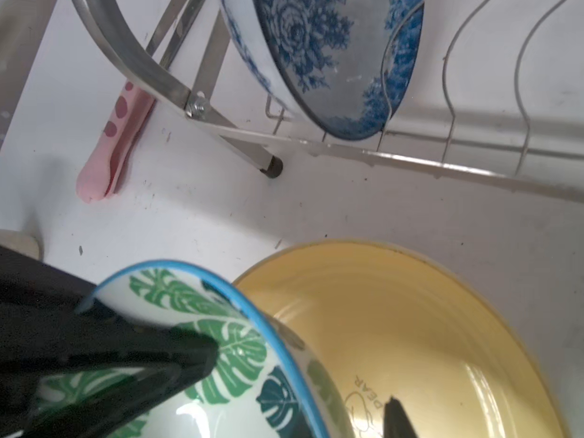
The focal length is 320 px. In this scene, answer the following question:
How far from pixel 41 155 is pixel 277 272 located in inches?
15.07

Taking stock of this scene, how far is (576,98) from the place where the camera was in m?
0.154

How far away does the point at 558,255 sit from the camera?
5.82 inches

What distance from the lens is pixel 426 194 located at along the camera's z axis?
190mm

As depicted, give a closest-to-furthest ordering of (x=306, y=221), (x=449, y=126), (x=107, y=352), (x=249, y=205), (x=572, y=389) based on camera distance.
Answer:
(x=107, y=352), (x=572, y=389), (x=449, y=126), (x=306, y=221), (x=249, y=205)

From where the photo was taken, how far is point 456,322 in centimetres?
13.6

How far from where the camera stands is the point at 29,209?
41.6 centimetres

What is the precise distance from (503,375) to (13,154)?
0.555 m

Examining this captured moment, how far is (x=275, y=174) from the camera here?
25.1 cm

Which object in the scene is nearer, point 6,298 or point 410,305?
point 6,298

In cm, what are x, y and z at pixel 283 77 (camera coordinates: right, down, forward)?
(-0.2, -4.7, 11.8)

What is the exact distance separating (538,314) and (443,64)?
0.155 metres

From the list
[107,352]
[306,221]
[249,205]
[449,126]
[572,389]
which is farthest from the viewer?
[249,205]

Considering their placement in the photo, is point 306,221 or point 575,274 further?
point 306,221

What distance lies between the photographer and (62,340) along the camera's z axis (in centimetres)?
9.8

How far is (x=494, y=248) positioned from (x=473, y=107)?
83mm

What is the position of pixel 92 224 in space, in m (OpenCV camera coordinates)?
(-0.189, 0.006, 0.356)

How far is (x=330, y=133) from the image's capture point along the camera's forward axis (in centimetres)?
14.5

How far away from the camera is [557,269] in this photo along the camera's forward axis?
5.79 inches

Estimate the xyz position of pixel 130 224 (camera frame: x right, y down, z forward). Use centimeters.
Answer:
(-14.4, 0.6, 32.8)

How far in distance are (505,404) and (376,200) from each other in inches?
5.03

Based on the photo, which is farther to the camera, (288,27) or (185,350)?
(288,27)

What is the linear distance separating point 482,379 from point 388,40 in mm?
170
